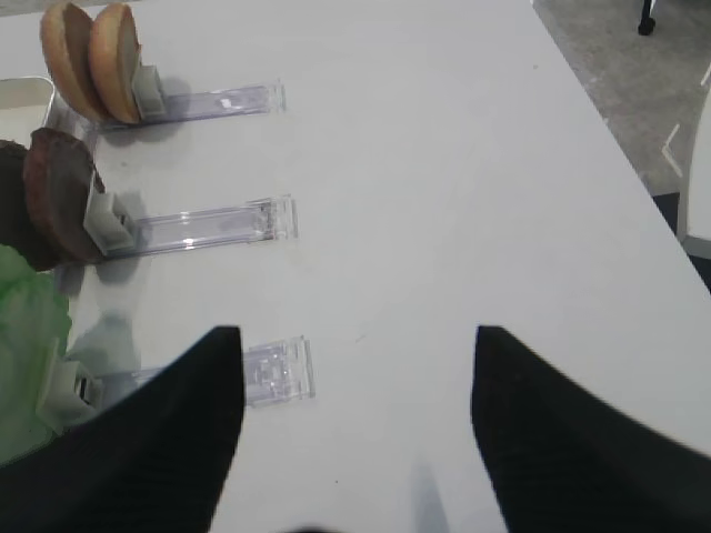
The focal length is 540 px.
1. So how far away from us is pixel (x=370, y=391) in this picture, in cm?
That's 31.4 cm.
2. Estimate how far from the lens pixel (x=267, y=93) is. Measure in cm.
That's 48.8 cm.
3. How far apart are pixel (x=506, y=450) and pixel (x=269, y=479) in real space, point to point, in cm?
Approximately 21.6 cm.
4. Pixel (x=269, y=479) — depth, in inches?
It's about 11.3 in away.
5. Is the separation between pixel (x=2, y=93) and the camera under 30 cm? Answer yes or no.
no
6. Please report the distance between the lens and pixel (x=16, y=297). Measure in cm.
Roughly 25.4 cm.
